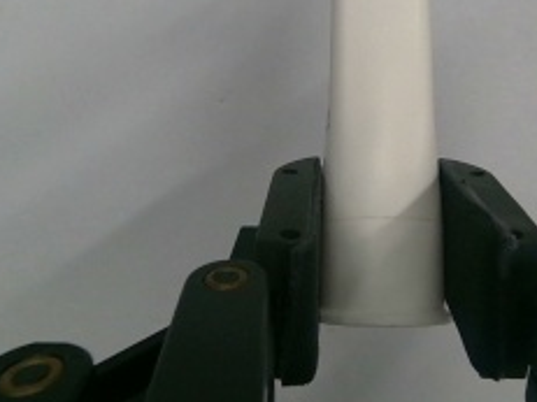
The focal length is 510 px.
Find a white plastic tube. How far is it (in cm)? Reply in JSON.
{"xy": [382, 261], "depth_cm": 8.0}
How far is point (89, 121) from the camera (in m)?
0.14
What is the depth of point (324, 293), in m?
0.08
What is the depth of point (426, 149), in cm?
8.5
